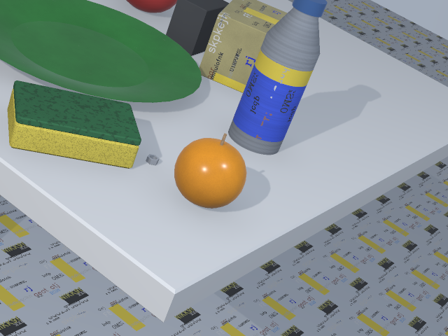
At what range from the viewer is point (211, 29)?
3.354 feet

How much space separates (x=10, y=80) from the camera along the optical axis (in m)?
0.796

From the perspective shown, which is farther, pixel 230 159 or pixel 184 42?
pixel 184 42

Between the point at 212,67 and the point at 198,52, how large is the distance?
6.9cm

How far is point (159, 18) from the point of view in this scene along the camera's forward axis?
1.089 meters

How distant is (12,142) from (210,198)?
16.4 centimetres

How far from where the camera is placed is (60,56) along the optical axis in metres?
0.872

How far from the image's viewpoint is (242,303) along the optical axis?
2119 mm

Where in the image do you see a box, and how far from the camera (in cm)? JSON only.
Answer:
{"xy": [194, 23], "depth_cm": 99.7}

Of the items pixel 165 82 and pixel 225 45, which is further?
pixel 225 45

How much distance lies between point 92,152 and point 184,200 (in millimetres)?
86

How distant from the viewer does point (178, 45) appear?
97.6 centimetres

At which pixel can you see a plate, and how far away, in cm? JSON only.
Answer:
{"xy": [95, 51], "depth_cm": 91.5}

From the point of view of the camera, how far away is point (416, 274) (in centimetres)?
255.3

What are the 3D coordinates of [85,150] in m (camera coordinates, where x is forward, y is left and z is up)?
(0.708, 0.114, 0.015)

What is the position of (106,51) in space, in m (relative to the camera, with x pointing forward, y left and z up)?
(0.925, 0.127, 0.125)

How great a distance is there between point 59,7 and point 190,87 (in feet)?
0.652

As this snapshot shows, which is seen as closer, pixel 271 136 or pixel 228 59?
pixel 271 136

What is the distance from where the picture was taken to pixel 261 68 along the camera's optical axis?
81.5 cm
